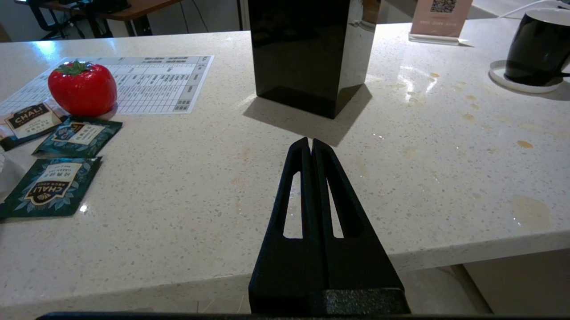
**Please report the distance between the lens and the cup located at [536, 54]. Use millimetres. Use a full sentence.**
The z-distance from the camera to the cup located at [536, 54] is 445 mm.

**Could you estimate how far the surface at [394, 83] is from the camera (millimetres)? Tell me briefly.**
The depth of the surface at [394, 83] is 489 mm.

**closer to camera: the surface at [516, 177] or the surface at [206, 62]? Use a full sentence.**
Of the surface at [516, 177] and the surface at [206, 62], nearest the camera position is the surface at [516, 177].

